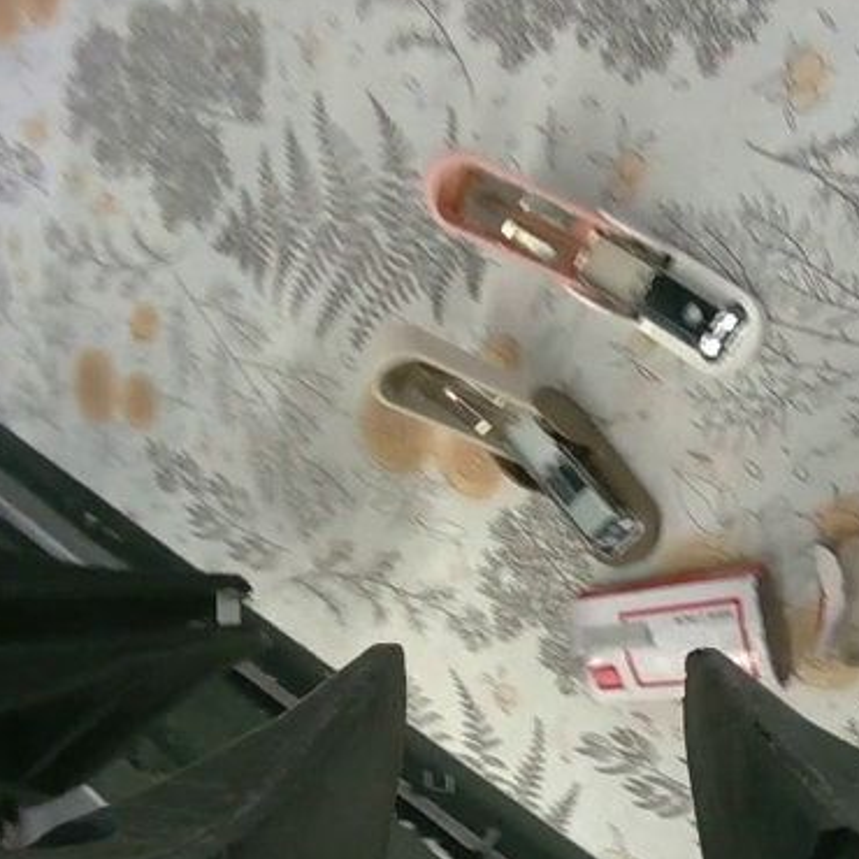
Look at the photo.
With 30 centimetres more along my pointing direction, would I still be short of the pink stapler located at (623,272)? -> Nope.
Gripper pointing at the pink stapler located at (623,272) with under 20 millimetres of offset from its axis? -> Nope.
